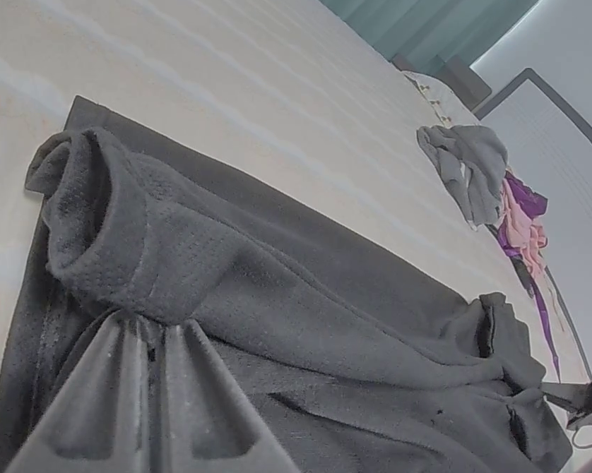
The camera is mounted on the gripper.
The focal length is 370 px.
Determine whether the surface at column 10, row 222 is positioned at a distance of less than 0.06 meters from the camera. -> nope
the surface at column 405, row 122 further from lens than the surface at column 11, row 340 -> yep
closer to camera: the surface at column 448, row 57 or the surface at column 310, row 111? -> surface at column 310, row 111
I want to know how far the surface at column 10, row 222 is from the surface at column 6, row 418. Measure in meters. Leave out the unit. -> 0.060
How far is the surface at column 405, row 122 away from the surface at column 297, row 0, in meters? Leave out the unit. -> 0.385
